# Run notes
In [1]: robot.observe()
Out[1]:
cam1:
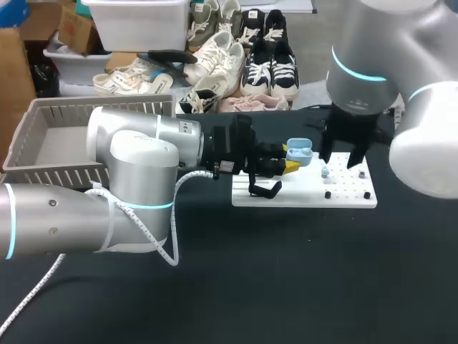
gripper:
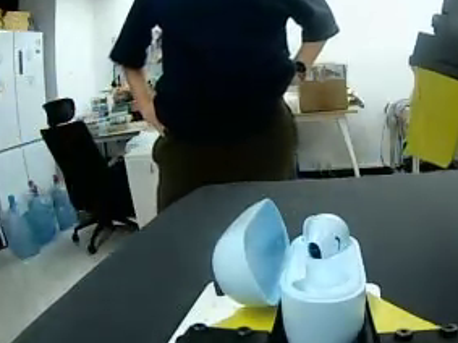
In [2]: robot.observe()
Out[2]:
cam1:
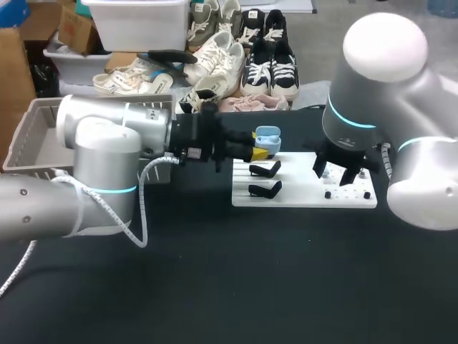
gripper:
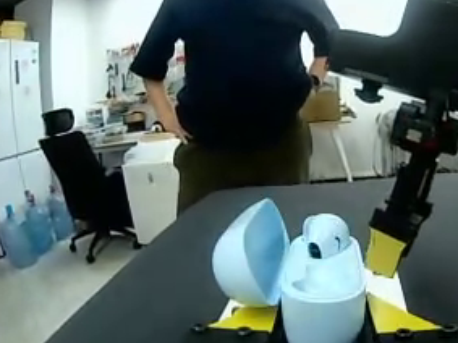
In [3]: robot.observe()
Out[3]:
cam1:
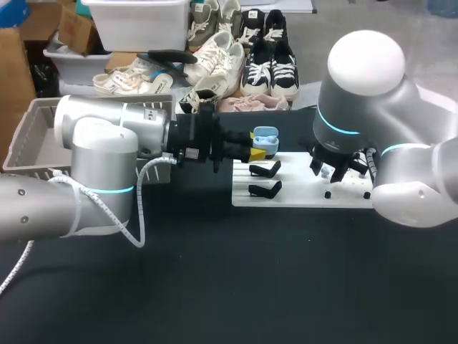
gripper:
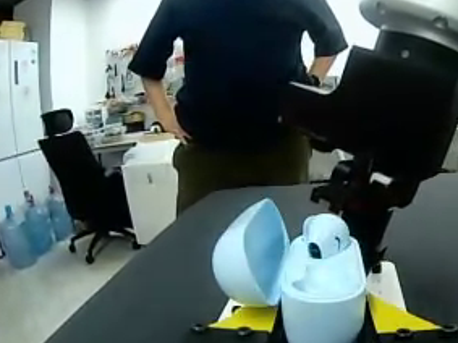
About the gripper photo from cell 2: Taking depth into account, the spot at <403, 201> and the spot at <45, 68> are 3.8 metres apart.
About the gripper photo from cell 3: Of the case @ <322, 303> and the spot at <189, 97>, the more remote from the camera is the spot at <189, 97>.
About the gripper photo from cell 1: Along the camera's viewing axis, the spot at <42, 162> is 3.1 metres out.
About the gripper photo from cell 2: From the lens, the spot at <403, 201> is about 0.2 metres away.
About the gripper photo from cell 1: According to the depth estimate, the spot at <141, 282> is 0.4 metres from the camera.
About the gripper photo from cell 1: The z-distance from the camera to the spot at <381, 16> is 2.5 metres.
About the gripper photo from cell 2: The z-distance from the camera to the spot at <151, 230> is 2.4 metres.
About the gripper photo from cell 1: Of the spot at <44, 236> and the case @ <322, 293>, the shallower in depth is the case @ <322, 293>.
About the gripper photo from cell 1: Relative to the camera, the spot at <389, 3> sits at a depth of 2.5 metres.
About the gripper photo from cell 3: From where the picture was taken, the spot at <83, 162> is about 2.2 metres away.
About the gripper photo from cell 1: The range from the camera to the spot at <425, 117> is 0.1 metres.
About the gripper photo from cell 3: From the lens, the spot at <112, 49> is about 3.6 metres away.
